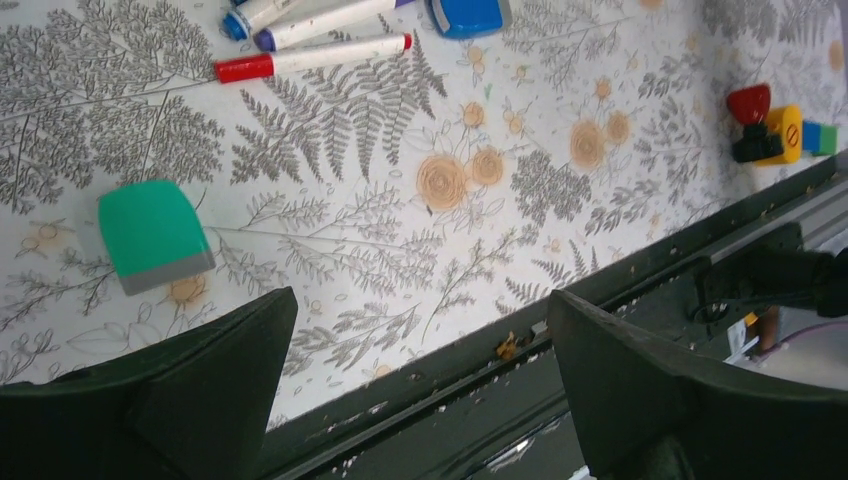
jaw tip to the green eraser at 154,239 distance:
149 mm.
